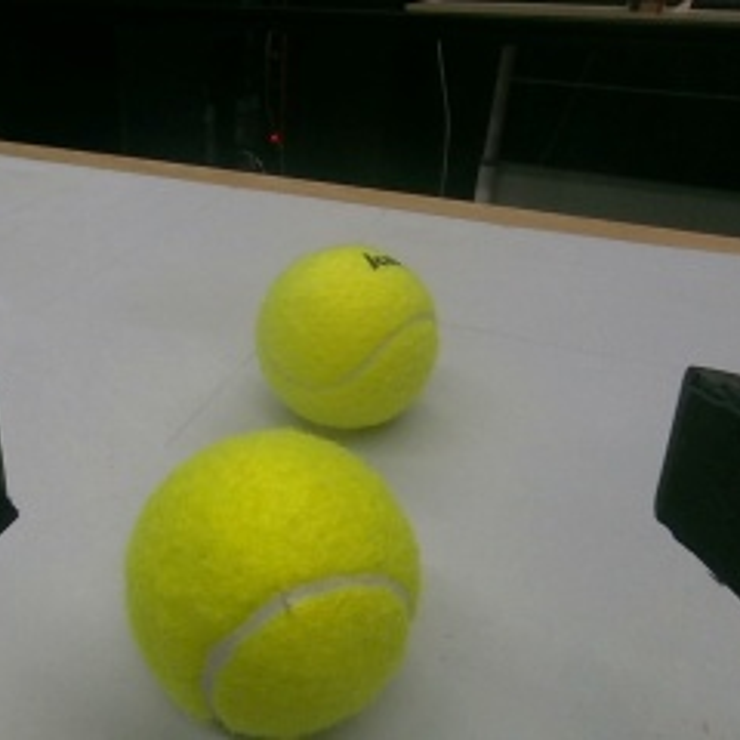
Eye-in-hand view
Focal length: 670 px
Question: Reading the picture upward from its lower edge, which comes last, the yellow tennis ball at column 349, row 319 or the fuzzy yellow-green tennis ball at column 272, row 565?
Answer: The yellow tennis ball

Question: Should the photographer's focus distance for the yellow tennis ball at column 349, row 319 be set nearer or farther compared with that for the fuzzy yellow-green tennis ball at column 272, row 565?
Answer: Farther

